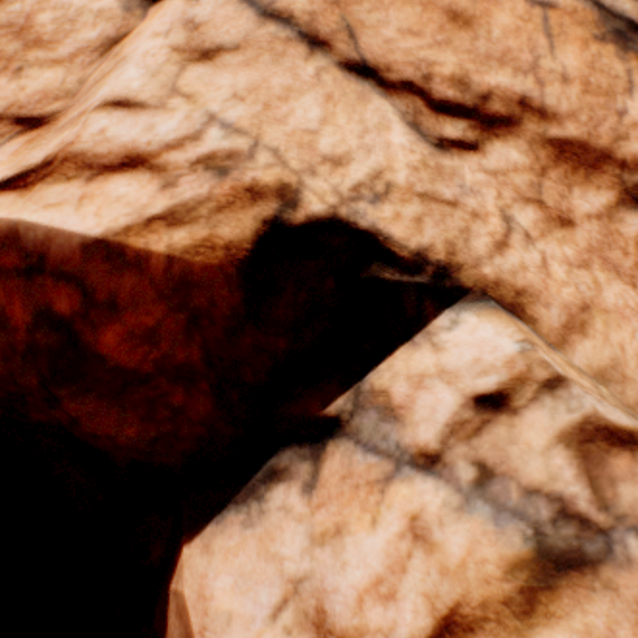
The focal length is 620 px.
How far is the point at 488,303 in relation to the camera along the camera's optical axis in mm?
3930

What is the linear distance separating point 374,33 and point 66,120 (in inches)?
102

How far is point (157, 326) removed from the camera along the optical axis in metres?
3.79

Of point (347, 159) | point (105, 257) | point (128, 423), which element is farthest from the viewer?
point (347, 159)

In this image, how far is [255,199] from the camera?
3934 mm

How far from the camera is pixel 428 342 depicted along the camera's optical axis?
3920 millimetres

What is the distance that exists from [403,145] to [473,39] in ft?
5.29

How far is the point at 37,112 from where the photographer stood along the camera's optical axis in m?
5.13

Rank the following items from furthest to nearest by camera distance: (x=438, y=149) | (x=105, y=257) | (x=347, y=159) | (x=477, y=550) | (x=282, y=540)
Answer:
(x=438, y=149) → (x=347, y=159) → (x=105, y=257) → (x=282, y=540) → (x=477, y=550)

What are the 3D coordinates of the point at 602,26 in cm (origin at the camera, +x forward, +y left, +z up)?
(578, -281, 291)

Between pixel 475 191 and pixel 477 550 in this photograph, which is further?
pixel 475 191

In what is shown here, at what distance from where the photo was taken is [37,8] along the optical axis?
566 cm

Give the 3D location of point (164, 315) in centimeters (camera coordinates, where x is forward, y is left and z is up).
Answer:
(376, 92, 3)

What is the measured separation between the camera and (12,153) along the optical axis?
4618mm

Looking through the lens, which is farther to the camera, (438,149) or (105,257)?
(438,149)

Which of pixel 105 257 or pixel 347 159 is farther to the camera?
pixel 347 159

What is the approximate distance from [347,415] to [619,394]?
193 cm

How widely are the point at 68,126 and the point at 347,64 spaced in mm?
2184

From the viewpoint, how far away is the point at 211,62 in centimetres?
459

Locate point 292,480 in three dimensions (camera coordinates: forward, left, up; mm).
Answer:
(3665, 149, -923)

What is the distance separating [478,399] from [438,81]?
298 centimetres

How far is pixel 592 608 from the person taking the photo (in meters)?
2.64

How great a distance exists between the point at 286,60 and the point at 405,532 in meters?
3.44
